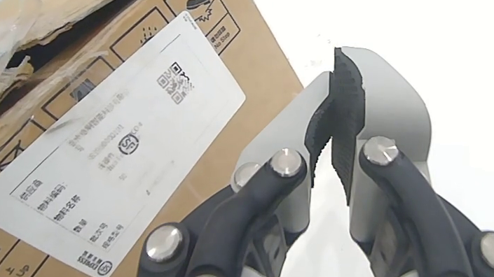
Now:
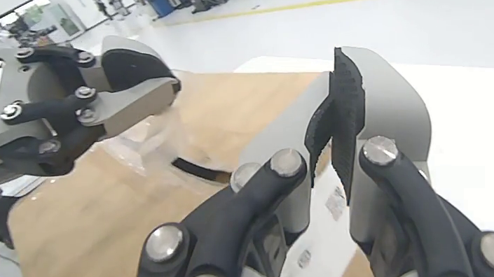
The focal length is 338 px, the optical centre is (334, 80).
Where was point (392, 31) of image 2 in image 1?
out of view
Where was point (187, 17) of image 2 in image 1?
out of view
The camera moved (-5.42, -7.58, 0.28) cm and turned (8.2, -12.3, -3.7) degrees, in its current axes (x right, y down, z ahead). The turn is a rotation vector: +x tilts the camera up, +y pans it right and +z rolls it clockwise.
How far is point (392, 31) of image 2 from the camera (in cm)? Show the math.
Match in image 1: out of view, so can't triangulate
Depth by eye ≈ 210.9 cm
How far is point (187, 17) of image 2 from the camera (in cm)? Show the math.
Match in image 1: out of view, so can't triangulate
Depth by eye ≈ 541.7 cm
